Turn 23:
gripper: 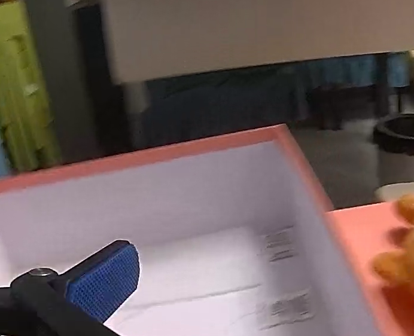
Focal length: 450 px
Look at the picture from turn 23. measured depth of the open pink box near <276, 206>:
460 mm
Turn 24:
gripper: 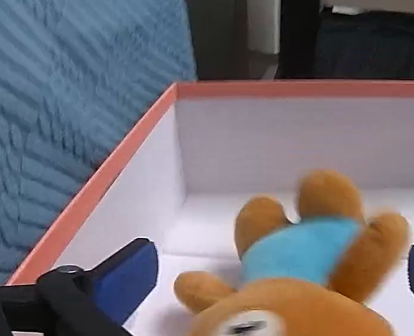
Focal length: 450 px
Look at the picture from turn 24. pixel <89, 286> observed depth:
109 mm
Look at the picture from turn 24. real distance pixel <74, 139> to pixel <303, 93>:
198 mm
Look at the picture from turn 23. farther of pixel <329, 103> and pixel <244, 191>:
pixel <329, 103>
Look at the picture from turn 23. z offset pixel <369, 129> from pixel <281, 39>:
1284 mm
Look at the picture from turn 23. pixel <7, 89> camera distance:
1586 mm
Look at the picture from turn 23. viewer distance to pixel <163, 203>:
458 mm
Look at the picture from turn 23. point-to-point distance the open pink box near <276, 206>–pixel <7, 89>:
1446 mm
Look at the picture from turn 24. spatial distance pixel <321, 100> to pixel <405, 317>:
190 mm
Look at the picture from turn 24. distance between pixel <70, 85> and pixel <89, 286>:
178 mm
